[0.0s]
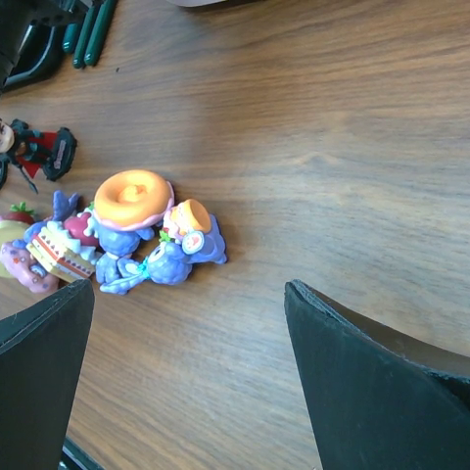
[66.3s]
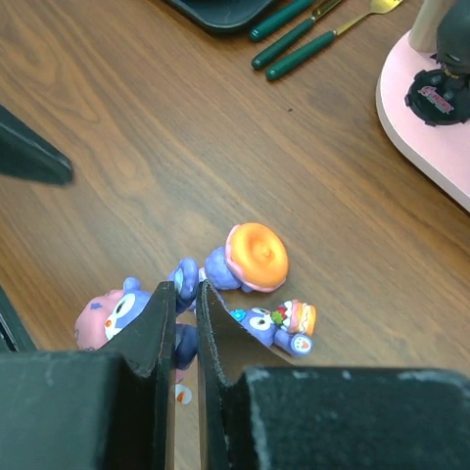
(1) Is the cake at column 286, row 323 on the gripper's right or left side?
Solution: From the hand's current position, the cake at column 286, row 323 is to the right.
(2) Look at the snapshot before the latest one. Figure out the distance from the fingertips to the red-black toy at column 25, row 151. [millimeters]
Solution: Straight-line range from the fingertips to the red-black toy at column 25, row 151: 304 mm.
